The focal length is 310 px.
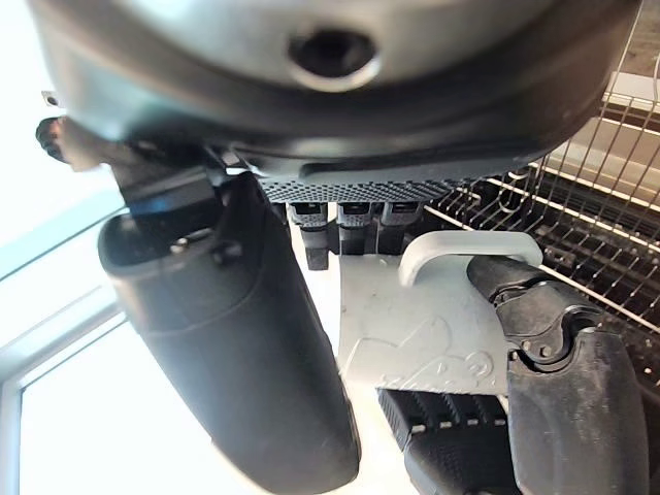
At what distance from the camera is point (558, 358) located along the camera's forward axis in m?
0.100

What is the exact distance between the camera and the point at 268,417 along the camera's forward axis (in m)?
0.067

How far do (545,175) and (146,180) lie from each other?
0.608 meters

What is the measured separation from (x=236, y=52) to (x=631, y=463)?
0.152 m

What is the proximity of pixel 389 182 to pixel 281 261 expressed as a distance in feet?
0.097

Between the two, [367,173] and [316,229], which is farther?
[316,229]

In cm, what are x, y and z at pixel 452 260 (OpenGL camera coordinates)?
(5.4, 0.0, -13.7)

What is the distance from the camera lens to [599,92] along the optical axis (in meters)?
0.052

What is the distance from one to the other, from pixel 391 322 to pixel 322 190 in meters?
0.075

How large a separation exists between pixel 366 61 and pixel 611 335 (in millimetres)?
109

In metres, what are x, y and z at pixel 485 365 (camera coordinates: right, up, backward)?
(0.066, -0.045, -0.133)

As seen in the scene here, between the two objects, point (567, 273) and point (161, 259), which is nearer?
point (161, 259)

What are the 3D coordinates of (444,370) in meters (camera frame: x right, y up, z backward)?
(0.050, -0.048, -0.134)

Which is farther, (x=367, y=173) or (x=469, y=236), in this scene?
(x=469, y=236)

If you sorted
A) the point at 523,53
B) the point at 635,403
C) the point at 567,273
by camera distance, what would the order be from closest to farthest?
the point at 523,53, the point at 635,403, the point at 567,273

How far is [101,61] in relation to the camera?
41 mm

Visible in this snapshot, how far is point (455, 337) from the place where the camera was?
5.19 inches

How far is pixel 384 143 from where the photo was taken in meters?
0.052

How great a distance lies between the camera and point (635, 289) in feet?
1.282

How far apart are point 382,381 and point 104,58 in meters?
0.132

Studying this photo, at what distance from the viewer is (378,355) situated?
13.1 cm

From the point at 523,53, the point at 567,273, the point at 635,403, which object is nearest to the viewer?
the point at 523,53

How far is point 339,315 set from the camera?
5.34 inches
